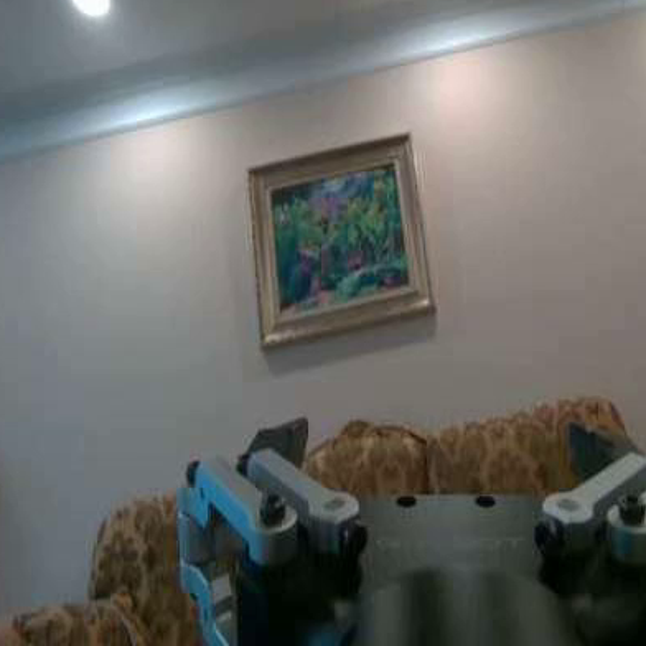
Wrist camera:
Q: For my lab report, what is the width of the framed painting?
A: 0.78 metres.
Q: what depth is the framed painting at
A: 2.45 metres.
